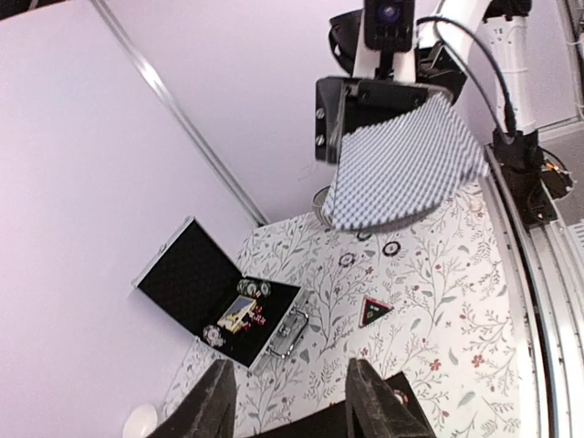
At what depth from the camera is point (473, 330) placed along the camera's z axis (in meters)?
0.383

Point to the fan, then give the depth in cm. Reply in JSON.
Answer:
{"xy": [401, 164], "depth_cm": 15.0}

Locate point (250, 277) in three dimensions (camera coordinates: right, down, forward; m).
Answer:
(-0.094, 0.151, 0.740)

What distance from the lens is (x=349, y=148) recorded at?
7.31 inches

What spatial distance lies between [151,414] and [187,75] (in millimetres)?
846

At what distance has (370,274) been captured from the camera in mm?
594

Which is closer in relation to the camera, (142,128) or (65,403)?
(65,403)

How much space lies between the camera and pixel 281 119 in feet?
2.621

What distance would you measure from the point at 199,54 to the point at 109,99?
0.265 metres

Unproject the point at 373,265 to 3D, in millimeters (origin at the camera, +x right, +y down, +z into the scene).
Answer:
(169, 102, 604)

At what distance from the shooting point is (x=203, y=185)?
90.0 centimetres

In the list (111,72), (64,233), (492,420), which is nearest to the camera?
(492,420)

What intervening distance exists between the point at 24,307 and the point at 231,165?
27.60 inches

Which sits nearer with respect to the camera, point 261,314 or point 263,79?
point 261,314

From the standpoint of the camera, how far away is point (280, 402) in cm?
46.7

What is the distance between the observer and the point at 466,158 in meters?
0.120

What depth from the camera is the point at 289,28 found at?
24.69 inches

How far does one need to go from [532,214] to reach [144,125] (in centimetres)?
92.6
